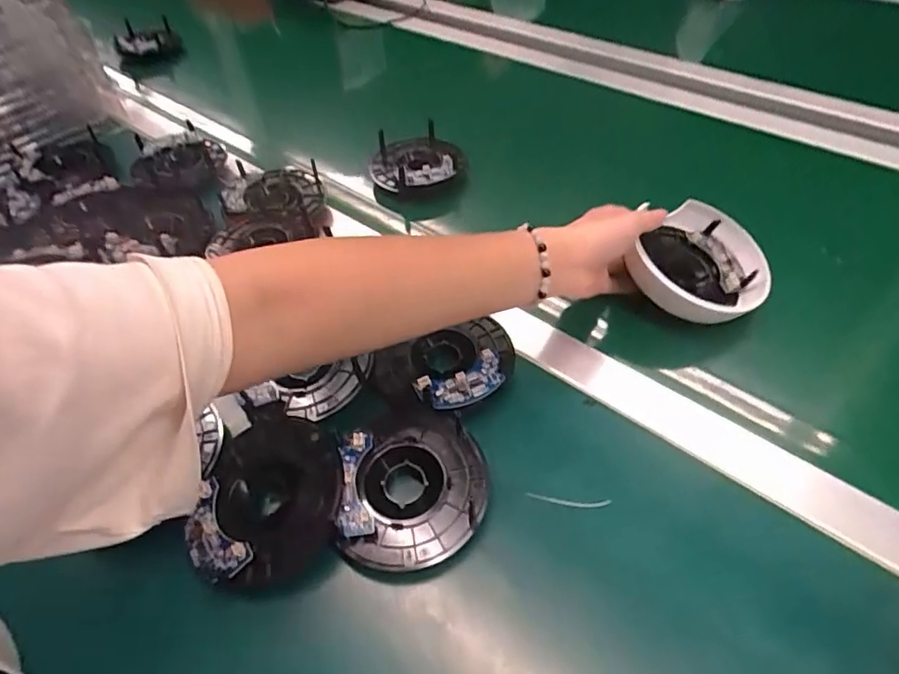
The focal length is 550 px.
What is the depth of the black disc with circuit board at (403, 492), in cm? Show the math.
Edge pixels: (413, 409), (412, 572)
Physical span ≈ 10.0 cm
Apparent span = √((413 − 412)² + (572 − 409)²) = 163 px
Distance = focal length × physical span ÷ apparent span = 550 × 10.0 ÷ 163 = 33.7 cm
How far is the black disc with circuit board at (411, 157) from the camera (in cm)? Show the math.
Edge pixels: (368, 165), (466, 165)
Physical span ≈ 10.5 cm
Apparent span = 466 − 368 = 98 px
Distance = focal length × physical span ÷ apparent span = 550 × 10.5 ÷ 98 = 58.9 cm
